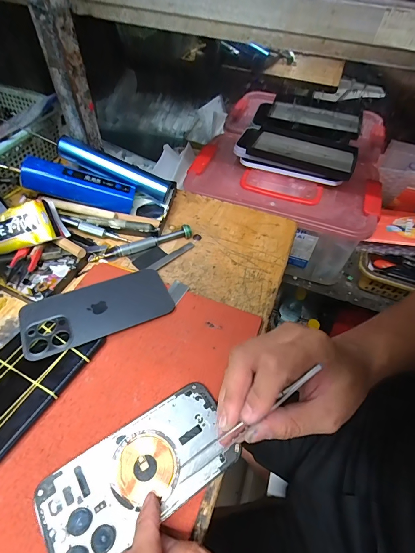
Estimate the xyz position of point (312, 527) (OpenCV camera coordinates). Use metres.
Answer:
(0.124, 0.297, 0.367)

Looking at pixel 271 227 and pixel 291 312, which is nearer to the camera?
pixel 271 227

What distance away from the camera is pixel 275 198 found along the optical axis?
0.50 m

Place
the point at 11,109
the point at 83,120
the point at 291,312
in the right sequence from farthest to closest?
the point at 291,312
the point at 11,109
the point at 83,120

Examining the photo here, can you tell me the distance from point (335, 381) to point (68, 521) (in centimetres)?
21.3

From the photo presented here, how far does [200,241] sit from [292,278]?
10.41 inches

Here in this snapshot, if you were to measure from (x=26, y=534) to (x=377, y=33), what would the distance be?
0.47 meters

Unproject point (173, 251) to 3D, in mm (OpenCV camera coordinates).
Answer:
(-43, -32, 390)

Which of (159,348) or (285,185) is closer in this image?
(159,348)

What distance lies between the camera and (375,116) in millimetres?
641

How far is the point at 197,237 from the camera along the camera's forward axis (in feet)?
1.31

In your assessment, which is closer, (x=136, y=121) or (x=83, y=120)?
(x=83, y=120)

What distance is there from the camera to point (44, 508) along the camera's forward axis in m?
0.22

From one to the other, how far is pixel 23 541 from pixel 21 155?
1.368ft

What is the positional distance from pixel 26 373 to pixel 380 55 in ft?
1.36

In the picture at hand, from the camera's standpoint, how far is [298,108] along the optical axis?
59.7 centimetres

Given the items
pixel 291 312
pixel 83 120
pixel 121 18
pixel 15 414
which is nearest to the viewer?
pixel 15 414

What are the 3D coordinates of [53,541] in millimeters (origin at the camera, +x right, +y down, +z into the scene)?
(-104, 178, 208)

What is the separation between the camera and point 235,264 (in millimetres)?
378

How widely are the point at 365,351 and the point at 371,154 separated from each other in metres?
0.44

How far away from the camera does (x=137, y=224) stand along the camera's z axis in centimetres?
38.8

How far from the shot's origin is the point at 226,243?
398 millimetres

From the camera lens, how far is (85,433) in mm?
256
